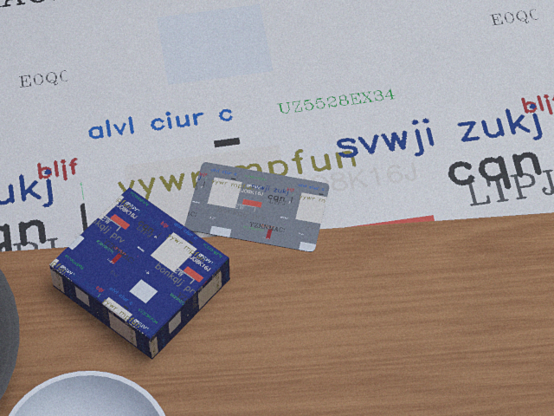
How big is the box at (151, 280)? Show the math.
Actual size ≈ 8.8 cm
Opposite edges: (84, 230), (196, 313)
Size in the image = √((196 − 84)² + (313 − 230)²) = 139 px
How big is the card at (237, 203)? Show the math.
Actual size ≈ 8.5 cm
Opposite edges: (193, 195), (321, 218)
Size in the image = √((321 − 193)² + (218 − 195)²) = 130 px
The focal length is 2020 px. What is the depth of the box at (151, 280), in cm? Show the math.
Distance from the camera = focal length × actual size ÷ size in the image = 2020 × 8.8 ÷ 139 = 127.9 cm
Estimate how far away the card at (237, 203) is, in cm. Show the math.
Distance from the camera = focal length × actual size ÷ size in the image = 2020 × 8.5 ÷ 130 = 132.1 cm
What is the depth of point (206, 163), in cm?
133.3
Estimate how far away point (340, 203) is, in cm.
131.9
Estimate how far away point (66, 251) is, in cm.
126.4
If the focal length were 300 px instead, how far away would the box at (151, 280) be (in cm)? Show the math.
Distance from the camera = focal length × actual size ÷ size in the image = 300 × 8.8 ÷ 139 = 19.0 cm
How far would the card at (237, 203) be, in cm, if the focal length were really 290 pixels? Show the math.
Distance from the camera = focal length × actual size ÷ size in the image = 290 × 8.5 ÷ 130 = 19.0 cm
